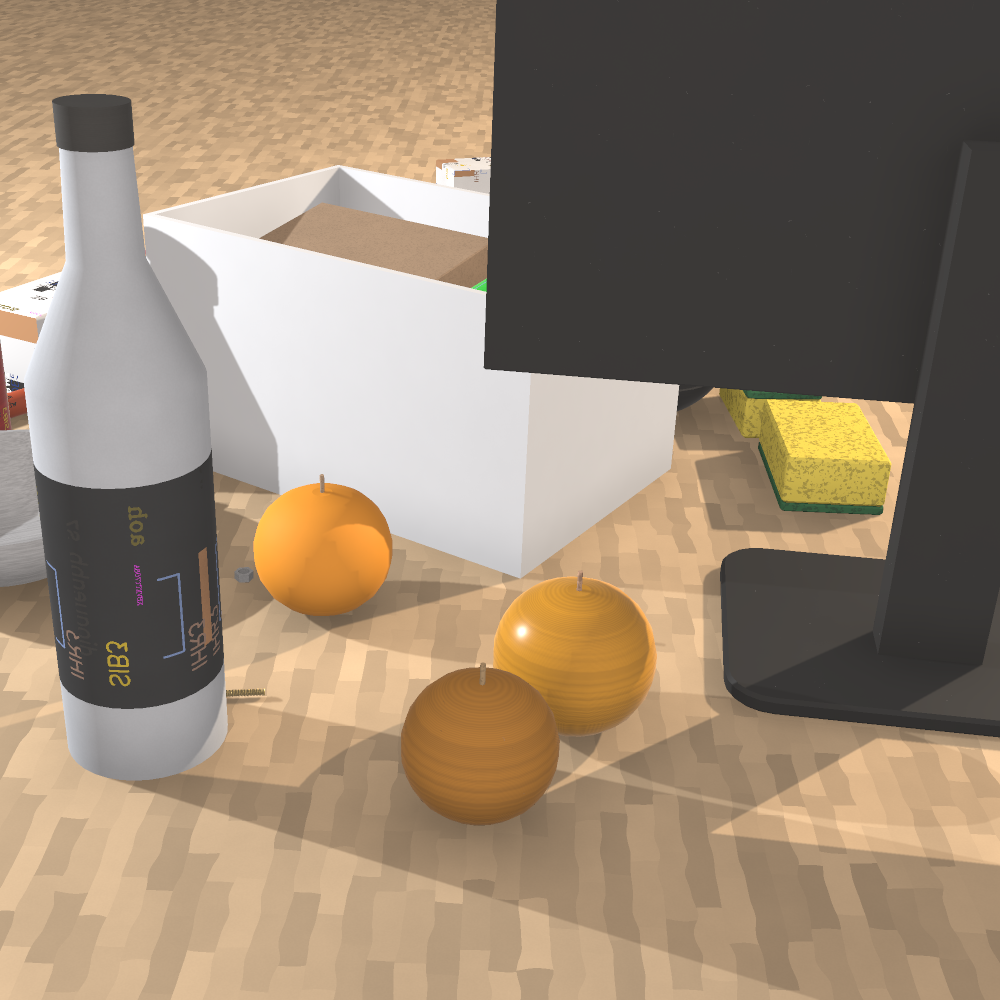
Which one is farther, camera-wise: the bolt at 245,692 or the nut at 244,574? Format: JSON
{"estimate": "nut"}

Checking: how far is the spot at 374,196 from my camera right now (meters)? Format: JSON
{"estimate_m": 1.029}

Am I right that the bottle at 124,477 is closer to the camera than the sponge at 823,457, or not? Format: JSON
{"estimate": true}

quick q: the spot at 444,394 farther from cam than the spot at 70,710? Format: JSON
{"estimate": true}

